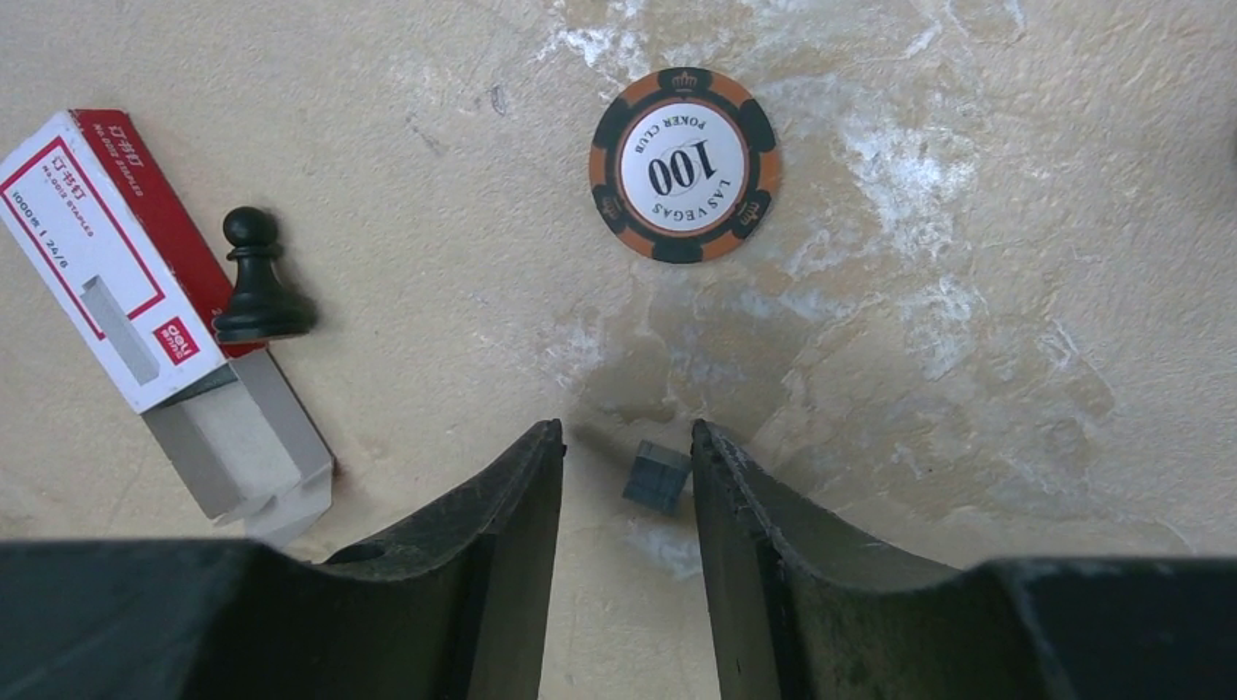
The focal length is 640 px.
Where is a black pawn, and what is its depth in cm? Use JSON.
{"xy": [269, 314], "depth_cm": 14.9}
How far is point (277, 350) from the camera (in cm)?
16.9
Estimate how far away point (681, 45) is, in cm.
12.8
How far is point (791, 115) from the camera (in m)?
0.128
